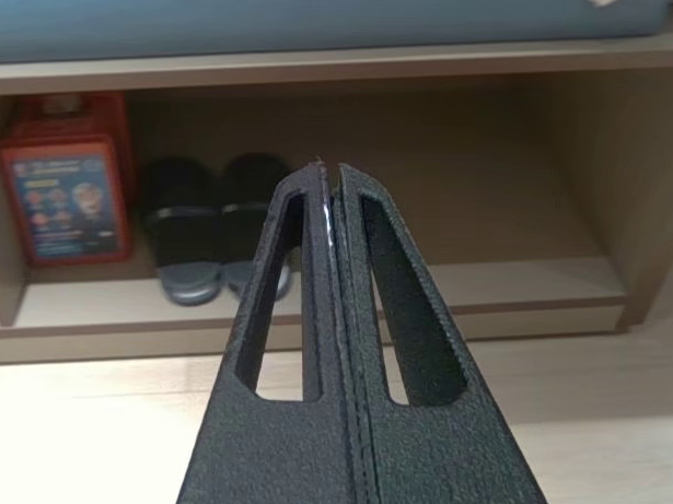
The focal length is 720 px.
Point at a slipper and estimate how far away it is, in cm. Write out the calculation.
Pixel: (180, 194)
Edge pixels: (145, 234), (222, 229)
Size in pixels = sqrt((222 - 145)^2 + (234 - 229)^2) = 77 px
Actual size ≈ 10.3 cm
Distance from the camera = focal length * actual size / size in pixels = 720 * 10.3 / 77 = 96.3 cm
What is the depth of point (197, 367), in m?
0.930
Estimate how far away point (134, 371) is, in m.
0.924
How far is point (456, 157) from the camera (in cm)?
112.0
